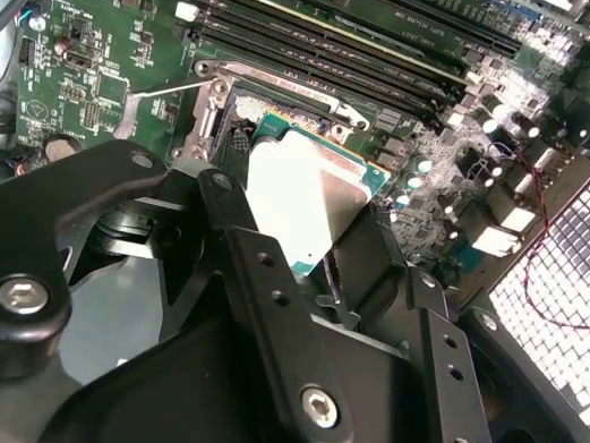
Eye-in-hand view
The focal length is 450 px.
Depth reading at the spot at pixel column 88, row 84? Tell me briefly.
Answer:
Roughly 24.1 cm.
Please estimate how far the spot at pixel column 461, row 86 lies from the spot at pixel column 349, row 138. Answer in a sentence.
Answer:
They're about 6.6 cm apart.
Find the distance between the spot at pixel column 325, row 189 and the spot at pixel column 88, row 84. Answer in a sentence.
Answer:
It's about 16.8 cm.
